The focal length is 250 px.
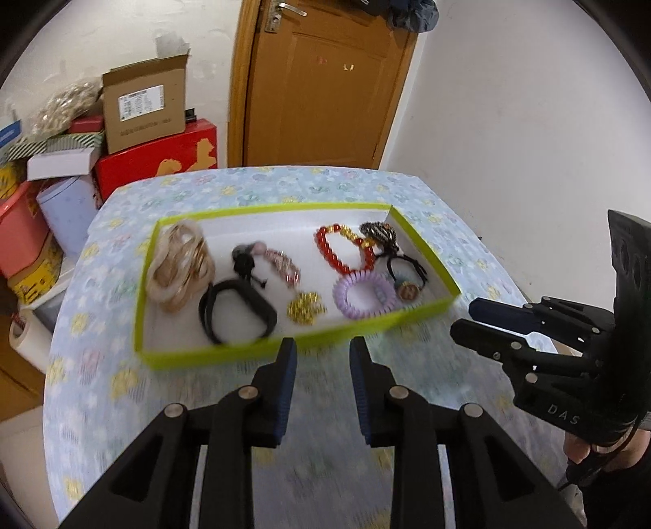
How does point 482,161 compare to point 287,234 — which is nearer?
point 287,234

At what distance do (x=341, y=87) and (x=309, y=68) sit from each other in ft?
0.65

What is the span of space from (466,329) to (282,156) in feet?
3.43

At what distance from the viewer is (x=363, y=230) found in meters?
0.30

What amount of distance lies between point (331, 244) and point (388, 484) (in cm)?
23.6

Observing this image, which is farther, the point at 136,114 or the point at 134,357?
the point at 136,114

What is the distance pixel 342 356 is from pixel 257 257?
125 mm

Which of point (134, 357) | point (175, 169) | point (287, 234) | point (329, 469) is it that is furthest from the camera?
point (175, 169)

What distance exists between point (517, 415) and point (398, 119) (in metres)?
1.50

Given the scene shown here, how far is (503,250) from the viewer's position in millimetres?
1034

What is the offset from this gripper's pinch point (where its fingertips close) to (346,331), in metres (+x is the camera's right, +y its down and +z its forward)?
(0.018, 0.004, 0.052)

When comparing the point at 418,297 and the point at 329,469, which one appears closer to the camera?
the point at 329,469

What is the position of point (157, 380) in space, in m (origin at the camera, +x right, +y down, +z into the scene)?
(-0.122, 0.075, 0.145)

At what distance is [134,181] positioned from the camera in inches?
21.20

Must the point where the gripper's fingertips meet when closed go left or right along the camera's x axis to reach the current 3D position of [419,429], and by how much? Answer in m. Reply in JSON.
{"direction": "right", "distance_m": 0.028}

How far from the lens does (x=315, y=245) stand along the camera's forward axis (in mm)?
269

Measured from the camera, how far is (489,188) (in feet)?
3.20

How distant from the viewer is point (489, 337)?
125 mm

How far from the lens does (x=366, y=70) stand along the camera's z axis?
84.3 cm

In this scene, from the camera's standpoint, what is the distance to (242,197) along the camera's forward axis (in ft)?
1.03

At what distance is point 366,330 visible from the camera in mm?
192

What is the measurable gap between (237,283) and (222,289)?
0.59 inches

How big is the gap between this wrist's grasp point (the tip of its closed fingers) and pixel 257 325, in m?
0.08

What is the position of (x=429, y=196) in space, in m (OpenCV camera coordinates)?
(0.205, -0.159, 0.428)

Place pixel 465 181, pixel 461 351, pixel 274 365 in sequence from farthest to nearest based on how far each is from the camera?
pixel 465 181 > pixel 461 351 > pixel 274 365

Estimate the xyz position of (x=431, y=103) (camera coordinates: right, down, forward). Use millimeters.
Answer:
(591, -952, 1013)

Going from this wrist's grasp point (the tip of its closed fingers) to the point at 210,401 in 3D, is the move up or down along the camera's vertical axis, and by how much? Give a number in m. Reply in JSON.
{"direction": "down", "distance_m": 0.050}
